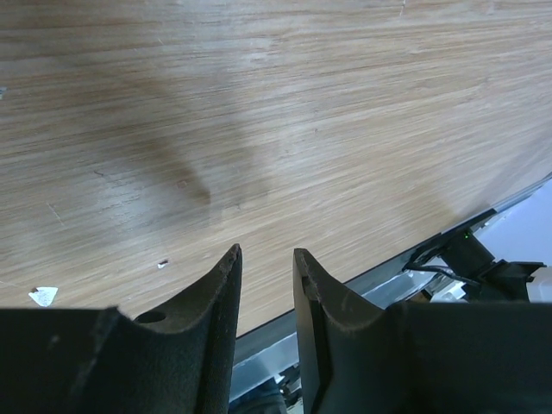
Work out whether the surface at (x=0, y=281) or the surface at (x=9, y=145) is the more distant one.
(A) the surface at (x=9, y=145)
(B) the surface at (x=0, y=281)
(B) the surface at (x=0, y=281)
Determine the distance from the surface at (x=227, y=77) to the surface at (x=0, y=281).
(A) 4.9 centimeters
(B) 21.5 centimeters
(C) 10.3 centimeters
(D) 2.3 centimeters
(C) 10.3 centimeters
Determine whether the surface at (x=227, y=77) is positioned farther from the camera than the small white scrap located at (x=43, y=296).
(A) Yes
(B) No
(B) No
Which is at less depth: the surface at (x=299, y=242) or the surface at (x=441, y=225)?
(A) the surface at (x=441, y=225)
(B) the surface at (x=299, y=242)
(B) the surface at (x=299, y=242)
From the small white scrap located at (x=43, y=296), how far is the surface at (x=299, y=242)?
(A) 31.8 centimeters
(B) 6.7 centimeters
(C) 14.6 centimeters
(C) 14.6 centimeters
